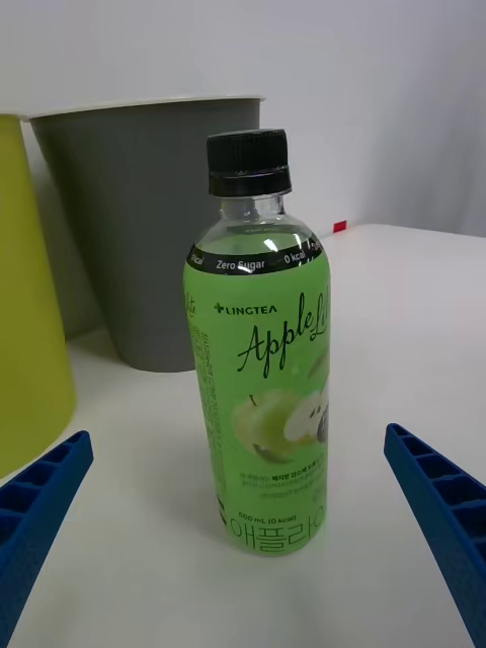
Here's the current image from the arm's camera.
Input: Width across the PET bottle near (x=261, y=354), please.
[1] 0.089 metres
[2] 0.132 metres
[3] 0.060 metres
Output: 3
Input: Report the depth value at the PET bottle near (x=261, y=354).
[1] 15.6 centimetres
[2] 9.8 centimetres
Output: 1
